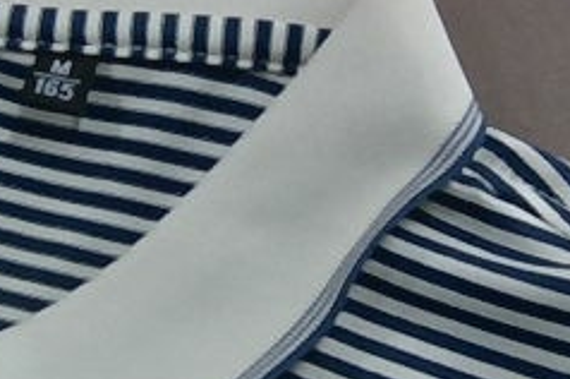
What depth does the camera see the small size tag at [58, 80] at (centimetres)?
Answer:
24.1 cm
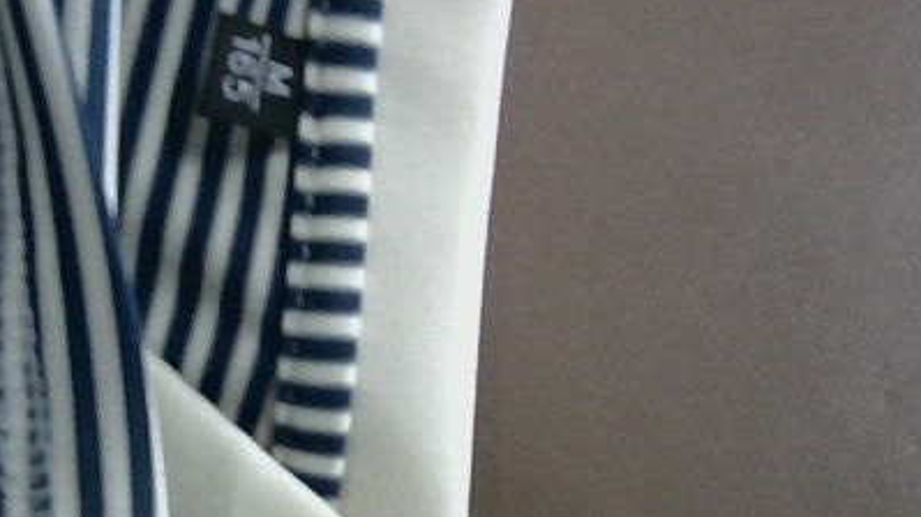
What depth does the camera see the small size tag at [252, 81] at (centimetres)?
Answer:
14.5 cm
